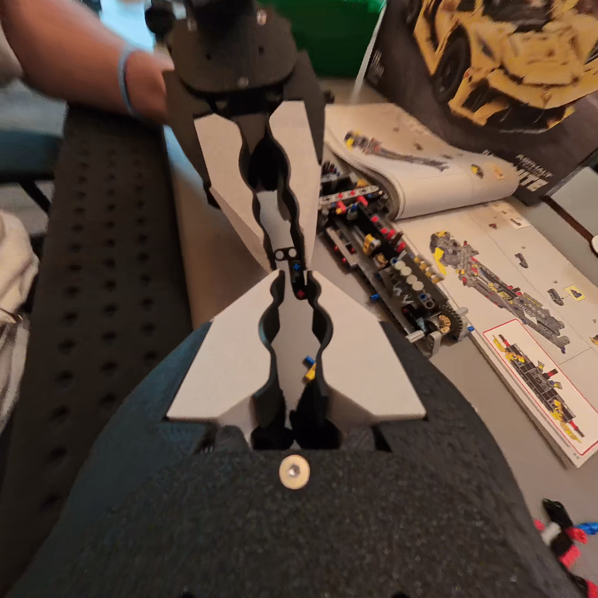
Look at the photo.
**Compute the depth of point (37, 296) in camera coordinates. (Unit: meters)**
about 0.178m

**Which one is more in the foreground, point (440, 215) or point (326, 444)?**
point (326, 444)

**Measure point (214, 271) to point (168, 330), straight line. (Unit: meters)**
about 0.073m

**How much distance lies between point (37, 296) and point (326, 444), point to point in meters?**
about 0.229m

